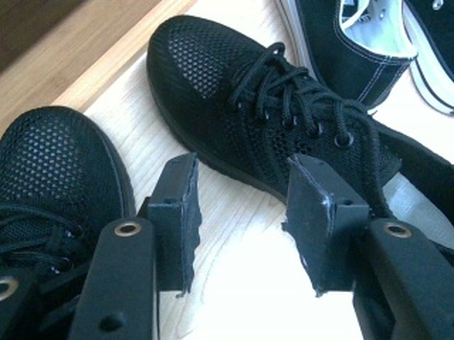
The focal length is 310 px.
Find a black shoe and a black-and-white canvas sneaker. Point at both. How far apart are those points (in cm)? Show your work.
Black shoe: pixel (57, 189), depth ≈ 17.6 cm
Black-and-white canvas sneaker: pixel (353, 48), depth ≈ 21.7 cm
Offset in the image plane ≈ 21.2 cm
Depth offset = 21.7 - 17.6 = 4.1 cm
Straight-line distance = √(offset in the image plane² + depth offset²) = √(21.2² + 4.1²) = 21.6 cm
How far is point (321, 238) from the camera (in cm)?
8.1
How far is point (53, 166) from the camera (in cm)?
18.3
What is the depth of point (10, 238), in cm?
16.2
